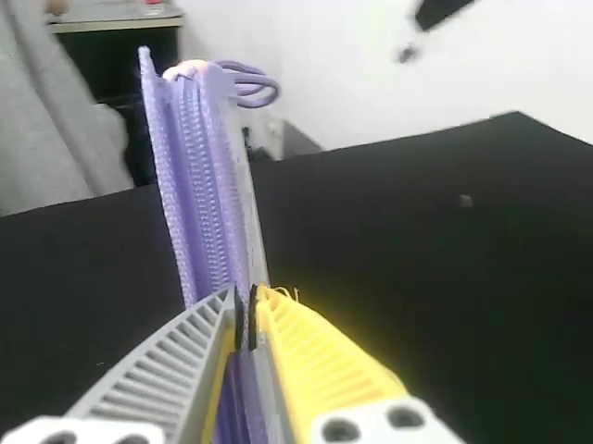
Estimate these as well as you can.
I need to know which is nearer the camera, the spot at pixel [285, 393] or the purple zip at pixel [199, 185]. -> spot at pixel [285, 393]
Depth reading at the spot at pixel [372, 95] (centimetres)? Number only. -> 108.0
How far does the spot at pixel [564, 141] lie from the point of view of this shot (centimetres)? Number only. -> 54.4
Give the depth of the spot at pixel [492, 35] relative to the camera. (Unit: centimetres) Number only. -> 75.2
